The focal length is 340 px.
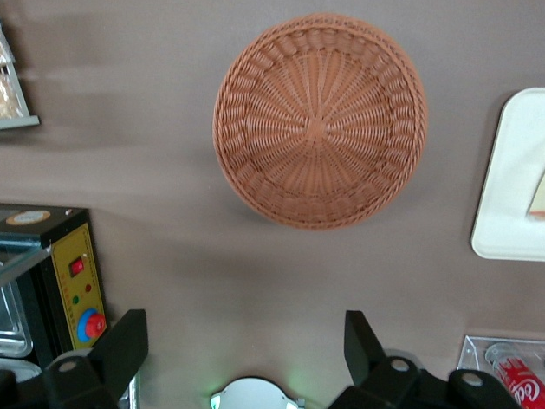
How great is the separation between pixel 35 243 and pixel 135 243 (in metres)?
0.161

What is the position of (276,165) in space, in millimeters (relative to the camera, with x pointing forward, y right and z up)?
(532, 7, 61)

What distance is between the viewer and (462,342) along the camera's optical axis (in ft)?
2.048

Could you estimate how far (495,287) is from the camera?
22.82 inches

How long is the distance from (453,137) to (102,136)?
0.556 m

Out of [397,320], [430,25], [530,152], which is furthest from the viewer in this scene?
[397,320]

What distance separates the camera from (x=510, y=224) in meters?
0.536

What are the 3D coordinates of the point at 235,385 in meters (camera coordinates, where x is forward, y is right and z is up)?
(0.677, -0.076, -0.368)

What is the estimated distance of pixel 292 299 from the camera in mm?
626

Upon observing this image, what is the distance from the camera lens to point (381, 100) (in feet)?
1.574

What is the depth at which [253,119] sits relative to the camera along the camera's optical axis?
1.675 ft

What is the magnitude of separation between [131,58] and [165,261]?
0.348 meters

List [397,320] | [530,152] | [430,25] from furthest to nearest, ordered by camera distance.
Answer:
[397,320] → [530,152] → [430,25]

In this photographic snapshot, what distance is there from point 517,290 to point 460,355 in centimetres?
16.5

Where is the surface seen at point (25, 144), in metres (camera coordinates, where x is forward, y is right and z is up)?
(0.573, -0.422, 0.103)

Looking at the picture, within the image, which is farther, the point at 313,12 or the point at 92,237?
the point at 92,237

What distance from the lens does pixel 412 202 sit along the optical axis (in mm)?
543

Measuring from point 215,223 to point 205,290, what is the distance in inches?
5.65

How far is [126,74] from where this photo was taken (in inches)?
20.44

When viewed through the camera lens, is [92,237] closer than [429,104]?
No

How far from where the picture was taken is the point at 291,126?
511mm

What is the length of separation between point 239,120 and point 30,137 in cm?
36.7

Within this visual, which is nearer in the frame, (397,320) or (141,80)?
(141,80)
